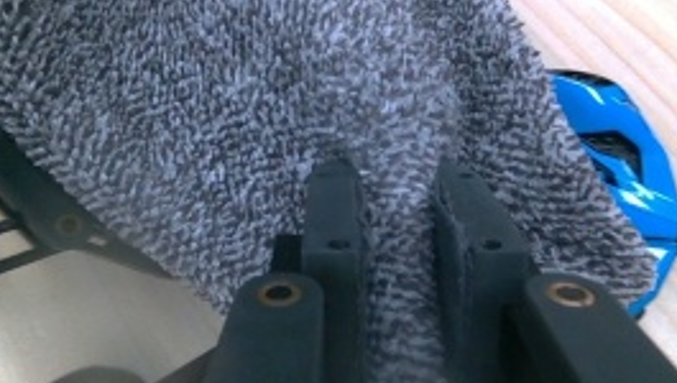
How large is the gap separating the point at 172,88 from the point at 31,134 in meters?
0.02

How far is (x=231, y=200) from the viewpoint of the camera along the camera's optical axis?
0.10 metres

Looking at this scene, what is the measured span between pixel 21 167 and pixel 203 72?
38 mm

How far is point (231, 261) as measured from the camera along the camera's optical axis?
0.10 metres

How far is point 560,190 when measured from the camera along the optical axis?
0.11 meters

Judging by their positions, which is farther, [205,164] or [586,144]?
[586,144]

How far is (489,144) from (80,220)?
0.260ft

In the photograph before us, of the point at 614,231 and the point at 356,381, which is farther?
the point at 614,231

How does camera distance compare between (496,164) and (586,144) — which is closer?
(496,164)

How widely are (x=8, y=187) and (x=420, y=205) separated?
0.261 feet

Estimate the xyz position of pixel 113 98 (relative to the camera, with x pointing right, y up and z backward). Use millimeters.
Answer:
(-40, 17, -98)

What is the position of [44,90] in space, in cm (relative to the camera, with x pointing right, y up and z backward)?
(-4.9, 1.7, -9.3)

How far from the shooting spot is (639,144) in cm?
14.6

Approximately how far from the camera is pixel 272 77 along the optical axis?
4.03 inches

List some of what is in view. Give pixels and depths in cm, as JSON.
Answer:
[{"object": "cloth", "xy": [223, 31], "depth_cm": 10.6}]

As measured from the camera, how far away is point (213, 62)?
104mm

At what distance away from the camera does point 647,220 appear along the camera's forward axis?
0.457ft

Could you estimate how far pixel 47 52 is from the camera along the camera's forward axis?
0.09m
